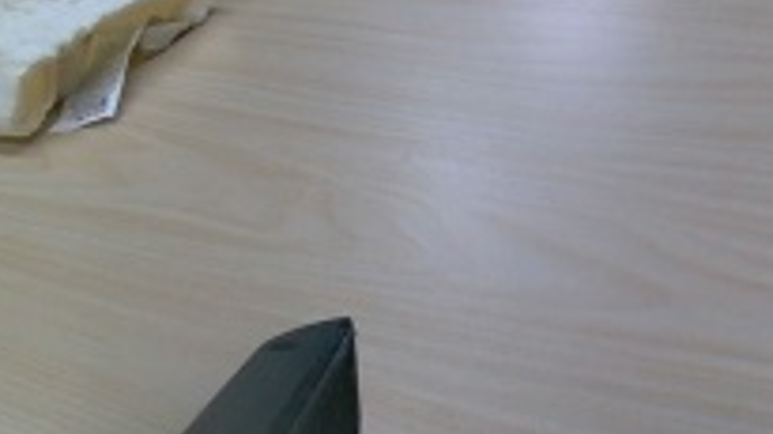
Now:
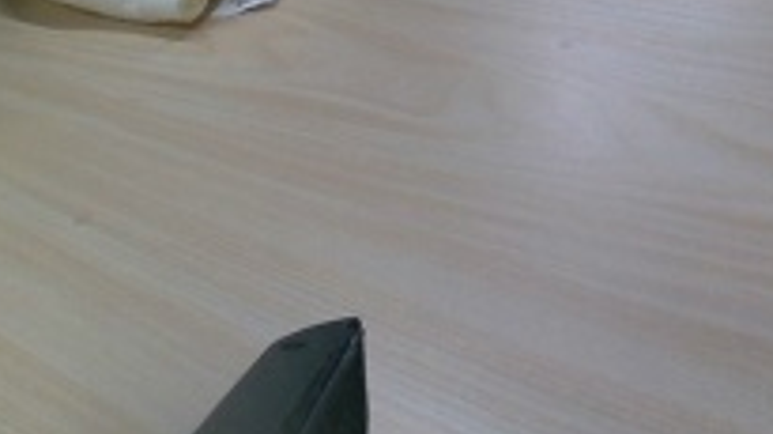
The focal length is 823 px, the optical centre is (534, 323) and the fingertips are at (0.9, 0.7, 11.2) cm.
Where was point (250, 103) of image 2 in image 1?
[84, 220]
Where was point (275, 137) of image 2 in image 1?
[107, 254]
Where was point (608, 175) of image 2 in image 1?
[446, 285]
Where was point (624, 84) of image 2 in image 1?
[463, 196]
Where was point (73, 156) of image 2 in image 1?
out of view
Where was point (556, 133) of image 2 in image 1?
[398, 246]
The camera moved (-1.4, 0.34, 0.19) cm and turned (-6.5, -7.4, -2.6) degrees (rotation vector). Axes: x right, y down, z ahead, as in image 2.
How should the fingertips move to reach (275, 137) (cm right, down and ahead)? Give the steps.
Same point in image 1: (107, 254)
Lens distortion: small
With the camera's turn undone = (107, 254) rotated by (6.5, 7.4, 2.6) degrees = (234, 149)
Disparity in x = 234 − 275 = -41 px
Pixels from centre = 234 − 534 = -300 px
Depth = (focal length × move right − pixels from centre × move ahead) / disparity = (823 × (-1.4) − (-300) × 0.19) / (-41) = (-1152.2 − (-57)) / (-41) = -1095.2 / (-41) = 26.7 cm
Right of the camera = (x − centre x) × depth / focal length = (275 − 534) × 26.7 / 823 = -8.4 cm
Down from the camera = (y − centre y) × depth / focal length = (137 − 323) × 26.7 / 823 = -6.0 cm
From the fingertips = (right, down, depth) − fingertips = (-8.4, -6.0, 26.7) − (0.9, 0.7, 11.2) = (-9.3, -6.7, 15.5) cm
Would the fingertips close on that exact spot? no
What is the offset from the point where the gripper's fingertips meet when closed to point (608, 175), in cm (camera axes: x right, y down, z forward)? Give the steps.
Same point in image 1: (446, 285)
Lens distortion: small
With the camera's turn undone = (446, 285) rotated by (6.5, 7.4, 2.6) degrees = (556, 189)
Disparity in x = 556 − 608 = -52 px
Pixels from centre = 556 − 534 = 22 px
Depth = (focal length × move right − pixels from centre × move ahead) / disparity = (823 × (-1.4) − 22 × 0.19) / (-52) = (-1152.2 − 4.18) / (-52) = -1156.38 / (-52) = 22.2 cm
Right of the camera = (x − centre x) × depth / focal length = (608 − 534) × 22.2 / 823 = 2.0 cm
Down from the camera = (y − centre y) × depth / focal length = (175 − 323) × 22.2 / 823 = -4.0 cm
From the fingertips = (right, down, depth) − fingertips = (2.0, -4.0, 22.2) − (0.9, 0.7, 11.2) = (1.1, -4.7, 11.0) cm
Would the fingertips close on that exact spot? no
